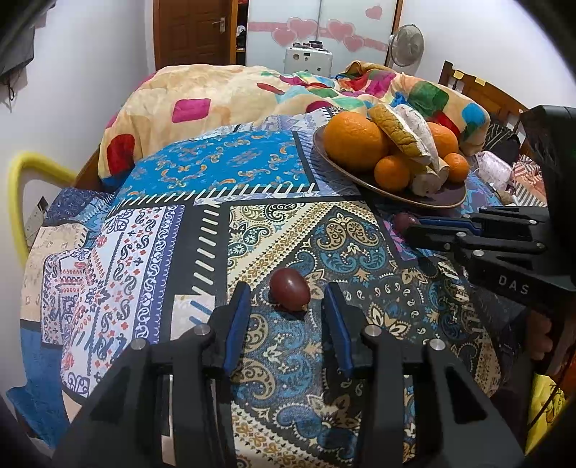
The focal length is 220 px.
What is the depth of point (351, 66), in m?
0.875
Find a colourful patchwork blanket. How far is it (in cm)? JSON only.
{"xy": [184, 101], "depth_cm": 42.7}
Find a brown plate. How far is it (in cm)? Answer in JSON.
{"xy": [450, 195], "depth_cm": 19.1}
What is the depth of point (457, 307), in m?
0.119
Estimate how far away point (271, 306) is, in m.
0.122
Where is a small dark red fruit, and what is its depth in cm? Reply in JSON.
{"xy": [288, 288], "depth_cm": 11.5}
